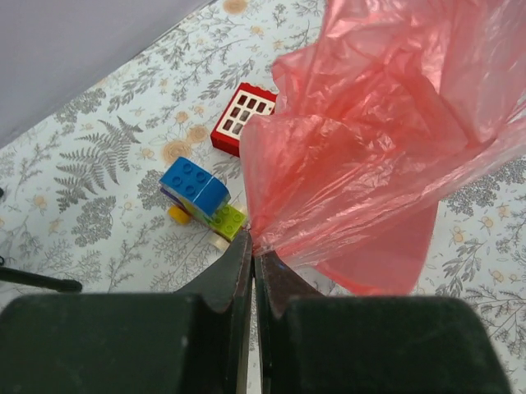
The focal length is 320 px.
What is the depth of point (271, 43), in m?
0.517
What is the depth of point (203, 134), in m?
0.461
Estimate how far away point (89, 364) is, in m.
0.030
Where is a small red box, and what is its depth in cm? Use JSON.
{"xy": [251, 100], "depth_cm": 44.1}
